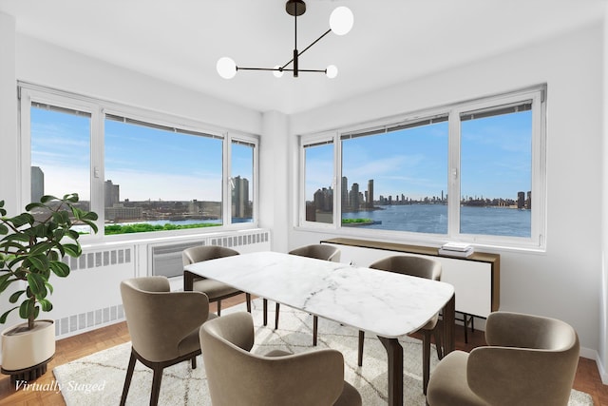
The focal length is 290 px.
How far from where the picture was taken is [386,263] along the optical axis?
8.07 ft

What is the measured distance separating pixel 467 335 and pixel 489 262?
32.7 inches

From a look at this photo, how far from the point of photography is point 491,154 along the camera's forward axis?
10.2ft

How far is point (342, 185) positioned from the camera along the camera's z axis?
4.47 m

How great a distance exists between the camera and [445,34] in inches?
98.7

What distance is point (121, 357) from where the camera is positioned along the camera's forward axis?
2.42 m

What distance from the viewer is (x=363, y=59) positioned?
295cm

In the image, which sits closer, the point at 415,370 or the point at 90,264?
the point at 415,370

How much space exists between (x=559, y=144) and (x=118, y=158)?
4456mm

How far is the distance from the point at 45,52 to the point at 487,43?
403 cm

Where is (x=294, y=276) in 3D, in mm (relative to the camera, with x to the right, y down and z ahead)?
(-69, 506, 2035)

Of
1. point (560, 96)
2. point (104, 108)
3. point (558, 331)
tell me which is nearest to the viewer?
point (558, 331)

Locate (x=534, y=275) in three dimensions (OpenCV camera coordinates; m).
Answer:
(2.11, 0.66, 2.69)

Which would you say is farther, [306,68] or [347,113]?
[347,113]

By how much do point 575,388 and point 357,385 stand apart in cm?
153

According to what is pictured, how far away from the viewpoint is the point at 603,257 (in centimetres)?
226

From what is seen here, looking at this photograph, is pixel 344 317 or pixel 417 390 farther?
pixel 417 390

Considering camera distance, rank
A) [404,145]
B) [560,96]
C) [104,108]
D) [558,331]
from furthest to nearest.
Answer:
[404,145]
[104,108]
[560,96]
[558,331]

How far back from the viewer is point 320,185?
4.73 meters

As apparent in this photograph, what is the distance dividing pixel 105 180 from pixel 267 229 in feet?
7.30

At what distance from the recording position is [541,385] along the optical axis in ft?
3.44

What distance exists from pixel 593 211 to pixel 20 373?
4545 millimetres

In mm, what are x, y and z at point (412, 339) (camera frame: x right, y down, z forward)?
(1027, 1291, 2775)
